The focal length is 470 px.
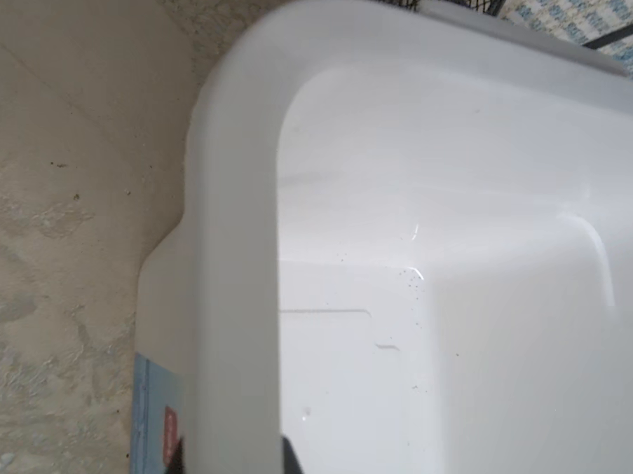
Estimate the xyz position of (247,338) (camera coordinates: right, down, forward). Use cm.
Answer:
(-1.2, 1.5, 7.5)

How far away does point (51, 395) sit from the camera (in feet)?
0.652

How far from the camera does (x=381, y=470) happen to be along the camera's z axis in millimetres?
279

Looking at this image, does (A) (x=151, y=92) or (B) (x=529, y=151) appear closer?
(B) (x=529, y=151)

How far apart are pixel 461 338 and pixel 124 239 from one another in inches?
7.79

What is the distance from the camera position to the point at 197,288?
7.3cm

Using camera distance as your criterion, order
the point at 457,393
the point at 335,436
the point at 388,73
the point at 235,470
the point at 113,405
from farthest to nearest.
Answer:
1. the point at 457,393
2. the point at 335,436
3. the point at 113,405
4. the point at 388,73
5. the point at 235,470

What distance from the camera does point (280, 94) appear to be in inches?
3.35

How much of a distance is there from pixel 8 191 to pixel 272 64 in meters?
0.174

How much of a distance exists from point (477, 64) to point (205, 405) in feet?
0.294

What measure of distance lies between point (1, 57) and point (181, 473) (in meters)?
0.213

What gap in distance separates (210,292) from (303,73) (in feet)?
0.140

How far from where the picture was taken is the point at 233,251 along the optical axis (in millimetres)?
76

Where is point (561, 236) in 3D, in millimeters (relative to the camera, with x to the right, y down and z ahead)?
(110, -2, 241)

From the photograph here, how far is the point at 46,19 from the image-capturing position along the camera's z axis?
21.4 centimetres

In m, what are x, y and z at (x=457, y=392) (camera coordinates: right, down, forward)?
(0.077, 0.082, 0.296)

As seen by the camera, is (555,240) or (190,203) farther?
(555,240)

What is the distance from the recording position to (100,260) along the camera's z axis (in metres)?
0.216

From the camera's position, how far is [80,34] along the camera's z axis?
22.2cm

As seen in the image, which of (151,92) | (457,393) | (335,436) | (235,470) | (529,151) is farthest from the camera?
(457,393)

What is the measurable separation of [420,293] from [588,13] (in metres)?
0.206

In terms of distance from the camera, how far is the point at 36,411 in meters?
0.195

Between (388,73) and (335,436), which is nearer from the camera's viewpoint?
(388,73)
